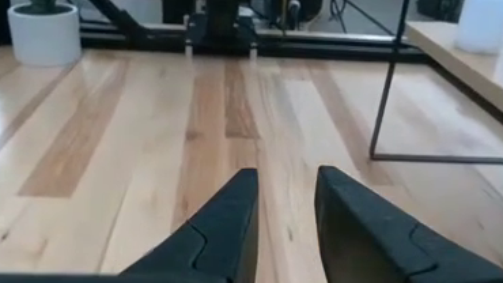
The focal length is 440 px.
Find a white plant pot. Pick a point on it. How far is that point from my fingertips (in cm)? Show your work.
Where the fingertips would meet: pixel (288, 187), depth ≈ 10.9 cm
White plant pot: pixel (45, 34), depth ≈ 64.8 cm
Forward = object depth − fingertip depth = 64.8 − 10.9 = 53.9 cm
Right of the fingertips ≈ -30.7 cm
Down from the fingertips ≈ -13.5 cm
Total distance = √(forward² + right² + down²) = √(53.9² + (-30.7)² + (-13.5)²) = 63.5 cm
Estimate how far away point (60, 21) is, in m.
0.656
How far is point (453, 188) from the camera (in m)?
0.398
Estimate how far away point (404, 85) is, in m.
0.624
